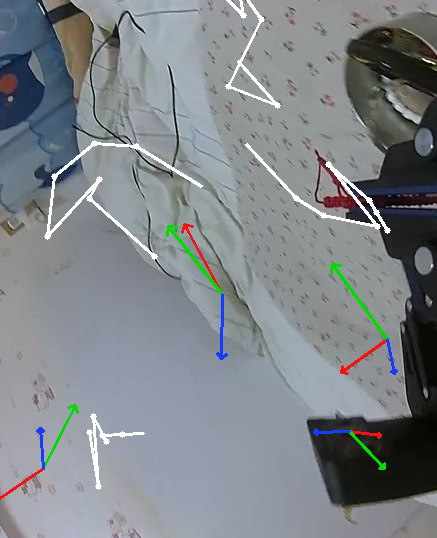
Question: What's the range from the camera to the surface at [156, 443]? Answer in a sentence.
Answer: That's 33.9 inches.

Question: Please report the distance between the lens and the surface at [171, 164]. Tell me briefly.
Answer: Roughly 29.0 inches from the viewpoint.

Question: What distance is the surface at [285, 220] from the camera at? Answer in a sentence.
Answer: The camera is 21.8 inches from the surface at [285, 220].

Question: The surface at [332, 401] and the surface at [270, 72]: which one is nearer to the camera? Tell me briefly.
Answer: Should be the surface at [270, 72].

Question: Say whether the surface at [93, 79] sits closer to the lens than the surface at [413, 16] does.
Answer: no

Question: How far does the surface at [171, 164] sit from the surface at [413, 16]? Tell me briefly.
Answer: 25.2 inches

